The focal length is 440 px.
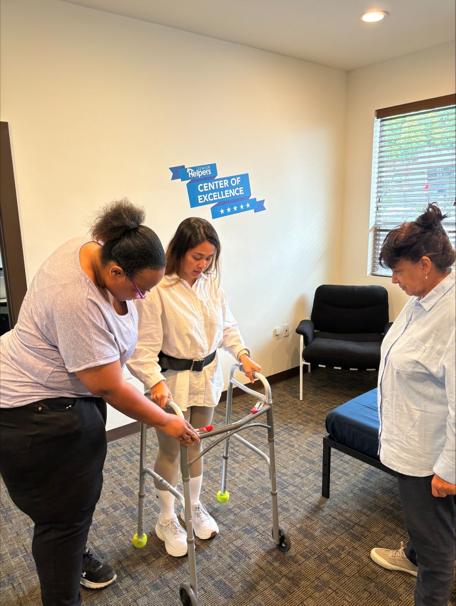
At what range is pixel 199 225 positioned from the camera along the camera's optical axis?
5.88ft

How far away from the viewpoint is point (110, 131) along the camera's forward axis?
277cm

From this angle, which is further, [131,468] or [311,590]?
[131,468]

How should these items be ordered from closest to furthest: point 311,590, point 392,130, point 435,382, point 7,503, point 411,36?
point 435,382
point 311,590
point 7,503
point 411,36
point 392,130

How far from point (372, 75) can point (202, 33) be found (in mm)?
1707

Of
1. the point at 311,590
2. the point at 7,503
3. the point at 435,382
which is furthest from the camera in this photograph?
the point at 7,503

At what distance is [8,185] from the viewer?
246 centimetres

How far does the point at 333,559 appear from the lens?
6.48 ft

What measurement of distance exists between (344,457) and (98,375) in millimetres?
2054

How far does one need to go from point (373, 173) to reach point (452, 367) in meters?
3.28

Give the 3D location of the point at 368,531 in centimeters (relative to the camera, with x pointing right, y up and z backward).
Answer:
(69, -112, -215)

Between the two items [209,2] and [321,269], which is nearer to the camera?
[209,2]

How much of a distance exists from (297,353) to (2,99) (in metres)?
3.09

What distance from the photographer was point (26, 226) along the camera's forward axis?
2.56m

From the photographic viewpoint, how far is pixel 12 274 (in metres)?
2.57

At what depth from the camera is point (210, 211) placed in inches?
131

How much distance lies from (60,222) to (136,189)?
1.83 feet

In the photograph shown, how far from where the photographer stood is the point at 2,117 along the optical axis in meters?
2.38

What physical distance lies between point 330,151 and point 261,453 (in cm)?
310

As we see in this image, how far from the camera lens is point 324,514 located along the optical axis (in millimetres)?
2271

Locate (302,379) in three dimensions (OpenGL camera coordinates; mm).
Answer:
(621, -644, -3666)

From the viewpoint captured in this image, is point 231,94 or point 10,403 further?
point 231,94

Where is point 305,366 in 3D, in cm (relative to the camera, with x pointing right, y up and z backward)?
(76, -62, -432)
